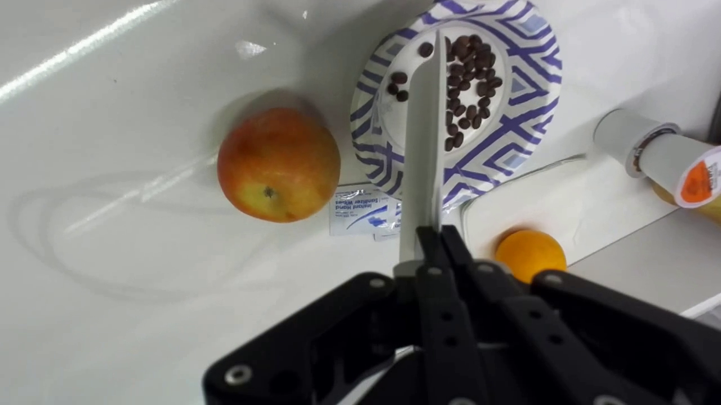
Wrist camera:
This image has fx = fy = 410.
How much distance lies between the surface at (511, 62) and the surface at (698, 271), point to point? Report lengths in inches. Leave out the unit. 12.2
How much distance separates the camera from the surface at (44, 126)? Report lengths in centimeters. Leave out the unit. 25.6
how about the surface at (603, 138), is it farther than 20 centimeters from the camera yes
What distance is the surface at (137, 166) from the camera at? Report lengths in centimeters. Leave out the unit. 28.6
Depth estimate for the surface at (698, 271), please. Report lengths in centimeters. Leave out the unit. 41.9
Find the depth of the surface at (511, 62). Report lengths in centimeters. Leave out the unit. 30.6
